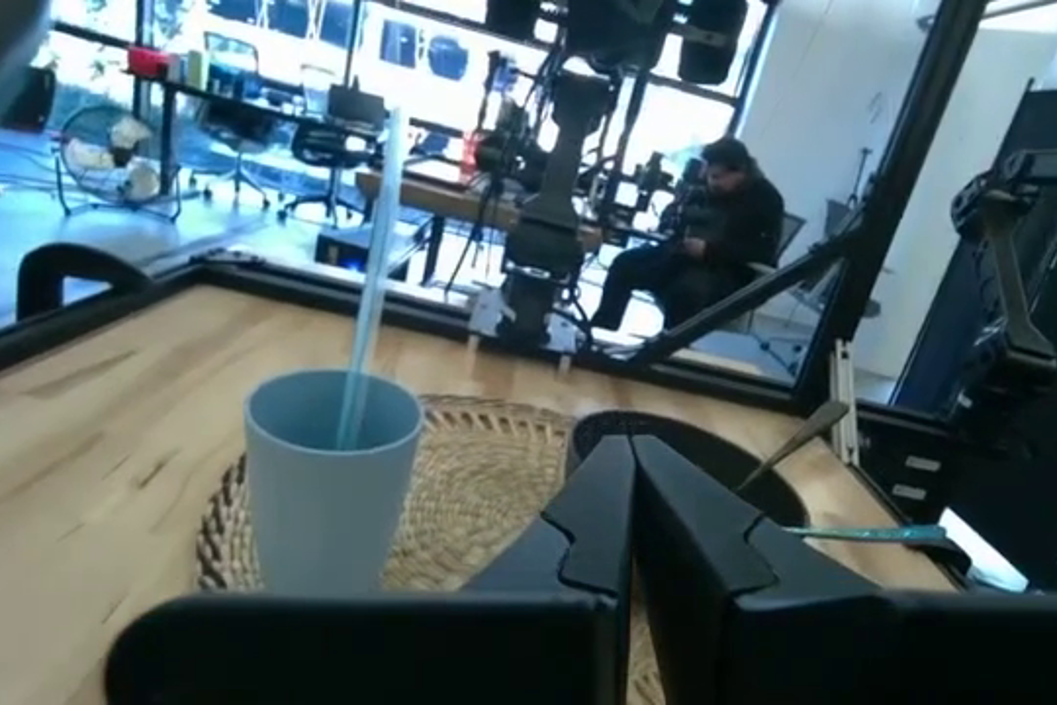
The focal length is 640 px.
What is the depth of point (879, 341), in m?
3.95
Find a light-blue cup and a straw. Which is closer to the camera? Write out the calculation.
Light-blue cup: at (325, 490), depth ≈ 26.9 cm
Straw: at (396, 145), depth ≈ 34.3 cm
Depths: 26.9 < 34.3
Closer to the camera: light-blue cup
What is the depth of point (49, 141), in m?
3.80
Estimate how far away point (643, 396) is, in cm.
71.9
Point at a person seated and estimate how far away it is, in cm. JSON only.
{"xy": [691, 271], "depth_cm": 259.6}
